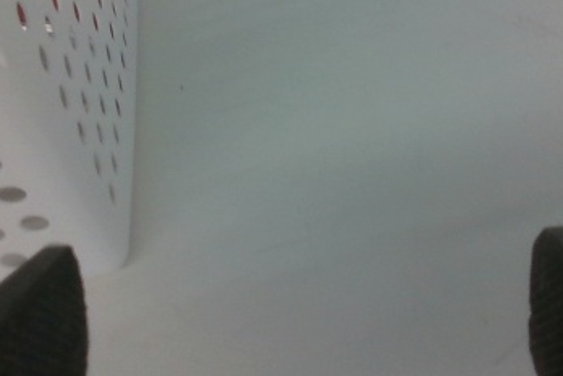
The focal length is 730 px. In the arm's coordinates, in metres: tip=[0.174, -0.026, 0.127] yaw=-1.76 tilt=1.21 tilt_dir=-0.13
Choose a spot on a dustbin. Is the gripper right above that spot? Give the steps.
Dustbin: at (16, 4)
Where the gripper would land: below the picture
Gap right in the picture ≈ -0.083 m
Gap up in the picture ≈ 0.110 m
Picture right, in the arm's axes = (cos(yaw), sin(yaw)) = (cos(-1.76), sin(-1.76)) = (-0.188, -0.982)
Picture up, in the arm's axes = (-sin(yaw), cos(yaw)) = (0.982, -0.188)
Move = gap right * picture right + gap up * picture up = -0.083 * (-0.188, -0.982) + 0.110 * (0.982, -0.188) = (0.124, 0.061) m
Goal = tip + move = (0.174, -0.026) + (0.124, 0.061) = (0.298, 0.035) m
Length of the move = sqrt(0.124^2 + 0.061^2) = 0.138 m
Lined up (within 0.02 m)? 0.138 >= 0.02, so no
